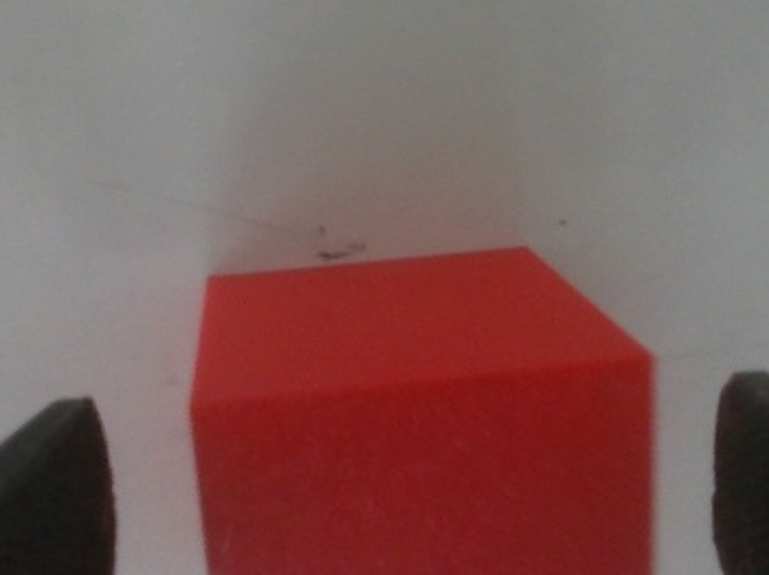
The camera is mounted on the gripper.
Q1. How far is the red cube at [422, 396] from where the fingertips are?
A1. Estimated at 19 millimeters.

